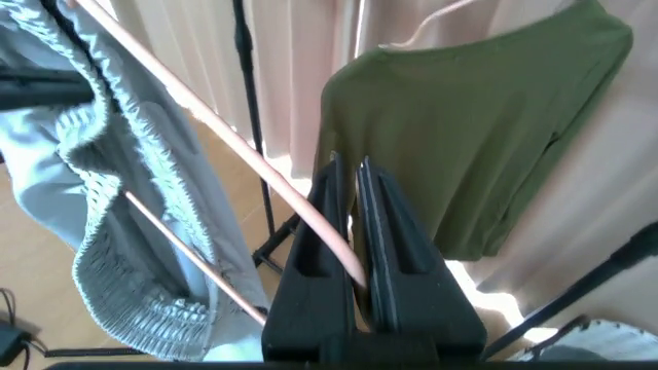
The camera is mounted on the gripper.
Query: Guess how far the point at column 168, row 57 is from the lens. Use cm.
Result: 113.1 cm
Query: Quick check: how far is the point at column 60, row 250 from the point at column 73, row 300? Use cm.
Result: 22.6 cm
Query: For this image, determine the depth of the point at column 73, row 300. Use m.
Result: 1.120 m
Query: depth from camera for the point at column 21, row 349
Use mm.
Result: 1012 mm
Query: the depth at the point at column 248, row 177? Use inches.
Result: 51.9 in
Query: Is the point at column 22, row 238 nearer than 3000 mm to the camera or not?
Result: yes
